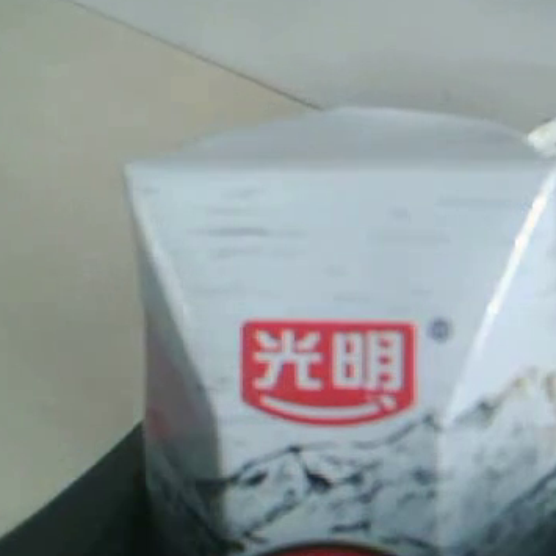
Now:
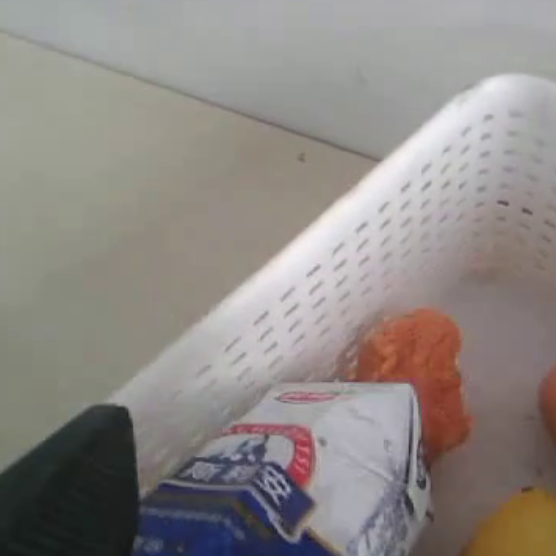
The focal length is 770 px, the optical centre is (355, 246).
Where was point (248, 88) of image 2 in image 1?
[347, 97]
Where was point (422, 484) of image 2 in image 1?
hidden
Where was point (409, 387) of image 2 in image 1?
hidden
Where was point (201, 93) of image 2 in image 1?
[304, 97]
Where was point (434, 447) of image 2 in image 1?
hidden
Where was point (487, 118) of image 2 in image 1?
out of view
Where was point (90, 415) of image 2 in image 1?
on the gripper
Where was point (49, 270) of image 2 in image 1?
hidden
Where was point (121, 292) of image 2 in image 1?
hidden
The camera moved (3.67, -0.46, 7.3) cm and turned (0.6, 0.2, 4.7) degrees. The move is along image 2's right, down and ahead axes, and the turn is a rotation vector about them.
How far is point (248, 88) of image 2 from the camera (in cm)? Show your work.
Match in image 1: (347, 97)
Lens distortion: small
Without the rotation = (347, 97) rotated by (-0.6, -0.2, -4.7) degrees = (333, 107)
Disparity in x = 333 - 248 = 85 px
Pixels from centre = 333 - 355 = -22 px
Depth = (focal length * move right - pixels from centre * move ahead) / disparity = (770 * 3.67 - (-22) * 7.3) / 85 = (2825.9 - (-160.6)) / 85 = 2986.5 / 85 = 35.1 cm
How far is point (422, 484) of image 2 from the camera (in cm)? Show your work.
Match in image 1: hidden, so can't triangulate
Depth ≈ 20.4 cm
